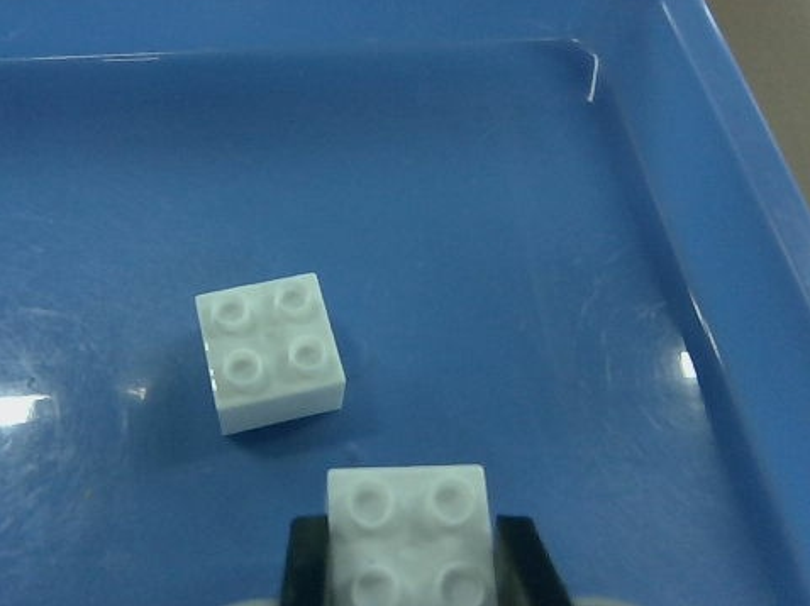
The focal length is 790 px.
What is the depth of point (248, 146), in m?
0.252
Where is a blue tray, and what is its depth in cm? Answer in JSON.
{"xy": [499, 131], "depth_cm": 26.4}
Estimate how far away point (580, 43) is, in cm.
28.4
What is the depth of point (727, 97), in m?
0.235
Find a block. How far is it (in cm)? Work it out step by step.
Position in the image: (270, 342)
Opposite edges: (256, 284), (286, 421)
Span in pixels = sqrt((286 - 256)^2 + (421 - 284)^2) = 140 px
Actual span ≈ 3.6 cm
Depth = focal length * actual span / span in pixels = 790 * 3.6 / 140 = 20.3 cm
